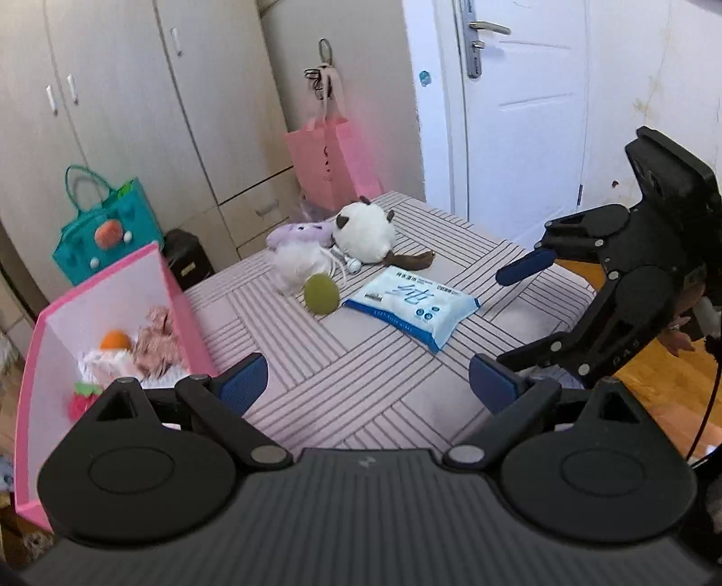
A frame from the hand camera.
1. Compared with the wipes packet at (413, 304), is the white door at (519, 113) closer to the camera? Answer yes or no.
No.
2. Report the depth value at the orange ball at (115, 339). Give it in inches. A rough figure will do. Number only.
13
3. In this image, which is closer: the white plush cat at (366, 232) or the pink paper bag at (332, 158)?
white plush cat
4. In this photo, does the green egg-shaped ball at (321, 293) lie less than 26in from the point the shot was taken from? Answer yes or no.
Yes.
5. From the camera's point of view, is the point at (403, 18) or the striped table at (361, 361) farther away?
point at (403, 18)
6. So how much further back is the point at (184, 116) than the point at (119, 240), then (inches)? A rough figure will do. Number only.
6
7. Which is farther away in this picture, the point at (436, 170) or the pink scrunchie at (156, 338)?
point at (436, 170)
8. Report the depth value at the point at (550, 194). Give it in inches. A rough figure will do. Number only.
44
